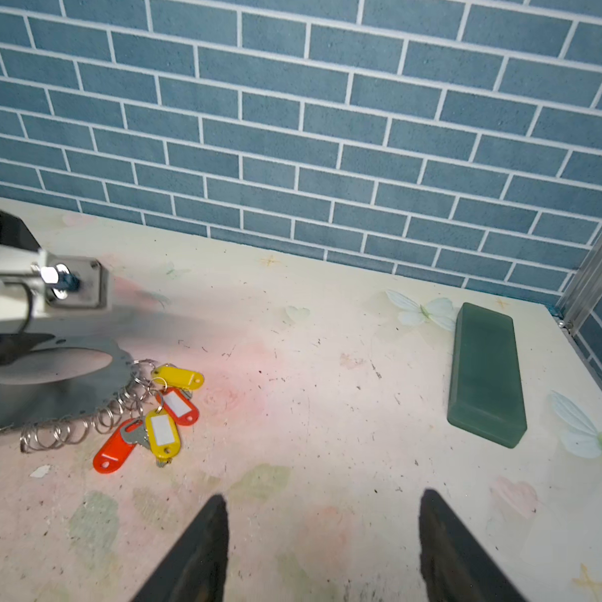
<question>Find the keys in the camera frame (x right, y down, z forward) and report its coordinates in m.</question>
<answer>[-0.144, 0.084, 0.312]</answer>
